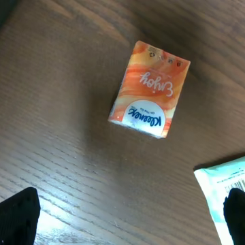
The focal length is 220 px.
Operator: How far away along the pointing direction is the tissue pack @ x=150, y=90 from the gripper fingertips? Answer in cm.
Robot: 11
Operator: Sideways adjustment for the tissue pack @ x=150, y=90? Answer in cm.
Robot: right by 2
